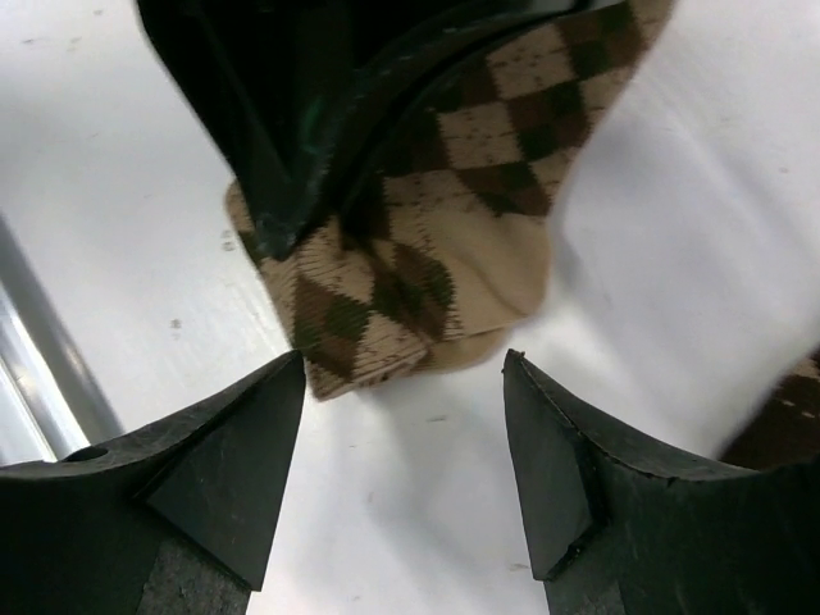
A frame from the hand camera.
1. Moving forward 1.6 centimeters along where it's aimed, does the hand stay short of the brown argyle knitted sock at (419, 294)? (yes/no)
Yes
